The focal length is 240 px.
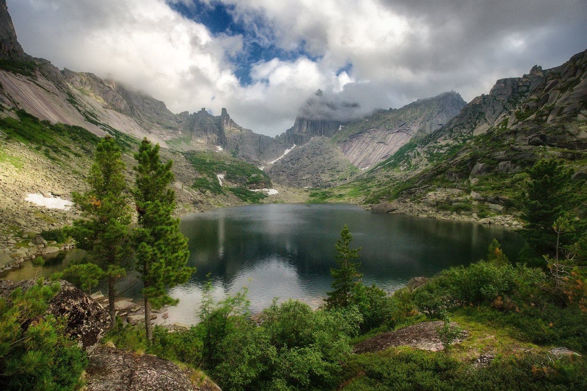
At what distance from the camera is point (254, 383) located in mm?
12133

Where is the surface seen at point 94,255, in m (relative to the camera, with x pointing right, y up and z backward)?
(-16.45, -4.96, -19.44)

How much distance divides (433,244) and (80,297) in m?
71.5

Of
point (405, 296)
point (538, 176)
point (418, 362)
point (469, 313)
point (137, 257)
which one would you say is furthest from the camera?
point (538, 176)

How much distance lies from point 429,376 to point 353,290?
1677 centimetres

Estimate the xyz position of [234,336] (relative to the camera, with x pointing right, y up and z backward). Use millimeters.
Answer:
(-3608, -8559, -14320)

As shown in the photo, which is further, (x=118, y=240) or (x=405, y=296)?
(x=405, y=296)

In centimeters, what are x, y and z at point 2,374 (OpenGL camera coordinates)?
(-682, -419, -551)

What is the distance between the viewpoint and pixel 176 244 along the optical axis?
2017cm

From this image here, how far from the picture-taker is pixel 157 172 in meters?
20.6

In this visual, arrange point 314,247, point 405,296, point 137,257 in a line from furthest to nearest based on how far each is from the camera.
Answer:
1. point 314,247
2. point 405,296
3. point 137,257

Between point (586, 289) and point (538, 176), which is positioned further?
point (538, 176)

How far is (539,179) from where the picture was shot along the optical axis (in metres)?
32.9

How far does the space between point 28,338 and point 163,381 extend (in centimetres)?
457

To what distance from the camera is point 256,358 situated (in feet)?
40.6

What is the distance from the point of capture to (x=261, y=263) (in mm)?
51906

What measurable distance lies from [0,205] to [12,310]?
7174cm

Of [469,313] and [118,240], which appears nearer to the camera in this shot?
[469,313]

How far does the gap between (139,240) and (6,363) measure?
15.2m

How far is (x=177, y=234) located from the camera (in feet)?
67.1

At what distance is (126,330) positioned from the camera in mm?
15875

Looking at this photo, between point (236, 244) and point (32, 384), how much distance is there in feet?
205

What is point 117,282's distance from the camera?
1500 inches
